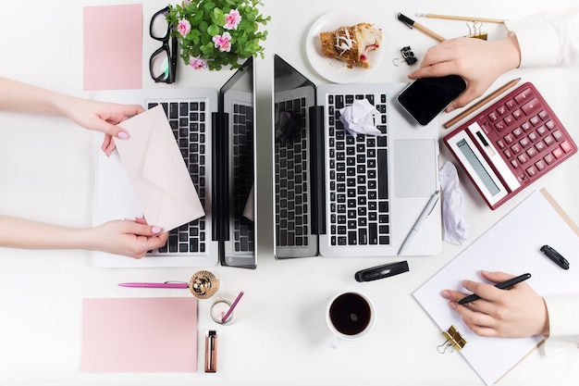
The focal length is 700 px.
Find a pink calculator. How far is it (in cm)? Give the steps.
Location: (511, 144)
Edge pixels: (466, 173), (555, 116)
Span in pixels = √((555 − 466)² + (173 − 116)²) = 106 px
Physical span ≈ 18.8 cm
Distance = focal length × physical span / span in pixels = 700 × 18.8 / 106 = 124.2 cm
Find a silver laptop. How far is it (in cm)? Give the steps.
Location: (209, 169)
Edge pixels: (172, 266), (250, 58)
Span in pixels = √((250 − 172)² + (266 − 58)²) = 222 px
Physical span ≈ 39.6 cm
Distance = focal length × physical span / span in pixels = 700 × 39.6 / 222 = 124.9 cm
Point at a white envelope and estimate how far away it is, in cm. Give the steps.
Location: (158, 170)
Edge pixels: (137, 116), (178, 226)
Span in pixels = √((178 − 137)² + (226 − 116)²) = 117 px
Physical span ≈ 20.5 cm
Distance = focal length × physical span / span in pixels = 700 × 20.5 / 117 = 122.6 cm
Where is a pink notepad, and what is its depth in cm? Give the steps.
Location: (140, 335)
Edge pixels: (82, 336), (196, 333)
Span in pixels = √((196 − 82)² + (336 − 333)²) = 114 px
Physical span ≈ 20.6 cm
Distance = focal length × physical span / span in pixels = 700 × 20.6 / 114 = 126.5 cm
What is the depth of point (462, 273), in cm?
127.1
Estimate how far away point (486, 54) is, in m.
1.225
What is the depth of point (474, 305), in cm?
124.6
